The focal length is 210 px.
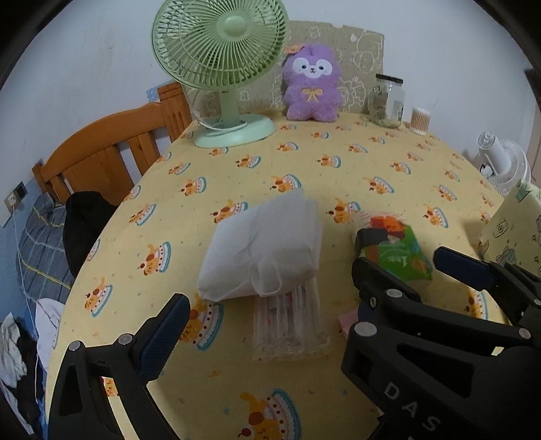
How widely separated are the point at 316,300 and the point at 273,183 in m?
0.15

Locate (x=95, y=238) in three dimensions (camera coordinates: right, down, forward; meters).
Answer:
(-0.544, 0.005, 0.467)

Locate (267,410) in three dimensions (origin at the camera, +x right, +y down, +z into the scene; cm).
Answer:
(-0.3, 9.9, 8.8)

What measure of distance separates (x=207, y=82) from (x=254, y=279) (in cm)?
28.6

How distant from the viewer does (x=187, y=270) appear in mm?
160

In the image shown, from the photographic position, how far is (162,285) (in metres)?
0.15

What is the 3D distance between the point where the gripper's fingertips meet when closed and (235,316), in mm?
32

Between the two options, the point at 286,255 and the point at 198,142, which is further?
the point at 198,142

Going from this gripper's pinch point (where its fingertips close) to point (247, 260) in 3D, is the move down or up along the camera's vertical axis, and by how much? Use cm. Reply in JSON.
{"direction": "up", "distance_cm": 2.2}

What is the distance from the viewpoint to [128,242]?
7.39 inches

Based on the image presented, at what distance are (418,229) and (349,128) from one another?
12.15 inches

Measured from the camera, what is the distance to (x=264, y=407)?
3.55 inches

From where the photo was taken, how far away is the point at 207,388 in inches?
3.85

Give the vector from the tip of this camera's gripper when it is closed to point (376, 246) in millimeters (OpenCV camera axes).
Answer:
(73, -28, 2)

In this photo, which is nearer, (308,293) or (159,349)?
(159,349)

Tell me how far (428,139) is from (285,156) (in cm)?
40.4

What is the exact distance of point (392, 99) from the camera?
35.2 cm

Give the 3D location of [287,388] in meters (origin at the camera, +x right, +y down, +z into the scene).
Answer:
(0.008, 0.088, 0.098)

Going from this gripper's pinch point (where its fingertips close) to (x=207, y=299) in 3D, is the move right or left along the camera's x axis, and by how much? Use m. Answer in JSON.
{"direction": "left", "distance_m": 0.044}

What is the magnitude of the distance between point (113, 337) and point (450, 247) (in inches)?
12.54

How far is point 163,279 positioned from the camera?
15.5 cm

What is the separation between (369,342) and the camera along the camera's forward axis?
51 millimetres

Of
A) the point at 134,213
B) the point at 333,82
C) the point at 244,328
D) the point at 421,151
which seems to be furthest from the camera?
the point at 333,82

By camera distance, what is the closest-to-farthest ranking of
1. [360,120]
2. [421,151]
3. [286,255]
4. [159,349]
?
[159,349] → [286,255] → [421,151] → [360,120]

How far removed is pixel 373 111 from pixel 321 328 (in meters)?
0.52

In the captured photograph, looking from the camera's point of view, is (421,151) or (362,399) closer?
(362,399)

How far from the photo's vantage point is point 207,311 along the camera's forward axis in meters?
0.14
